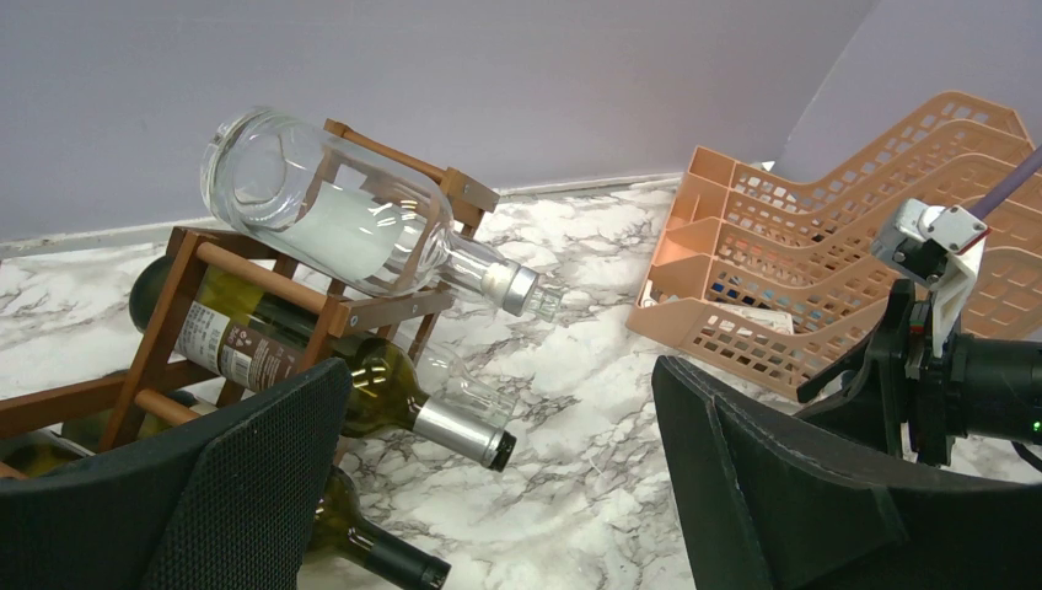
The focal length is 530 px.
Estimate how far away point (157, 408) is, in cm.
33.6
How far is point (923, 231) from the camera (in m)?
0.28
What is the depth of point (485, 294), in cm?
35.8
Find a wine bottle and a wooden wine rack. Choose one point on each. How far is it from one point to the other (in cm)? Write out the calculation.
Wine bottle: pixel (359, 224), depth ≈ 35.7 cm
Wooden wine rack: pixel (124, 392), depth ≈ 33.4 cm
Offset across the image ≈ 18.0 cm
Depth offset = 35.7 − 33.4 = 2.3 cm
Total distance = √(offset across the image² + depth offset²) = √(18.0² + 2.3²) = 18.1 cm
